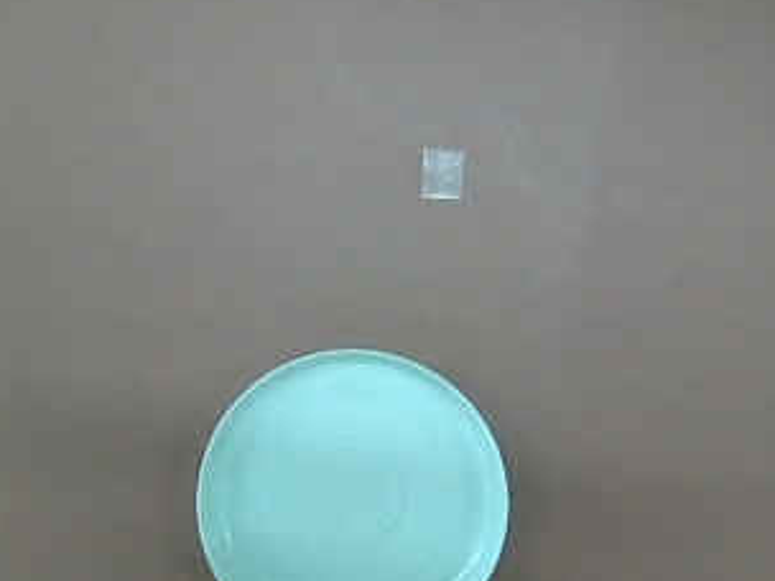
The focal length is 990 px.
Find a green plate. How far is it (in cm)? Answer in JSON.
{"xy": [355, 503], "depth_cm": 60.1}
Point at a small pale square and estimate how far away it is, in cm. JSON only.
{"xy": [439, 164], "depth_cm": 59.7}
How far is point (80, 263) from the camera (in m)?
0.599
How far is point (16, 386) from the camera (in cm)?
60.1
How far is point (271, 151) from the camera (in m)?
0.597
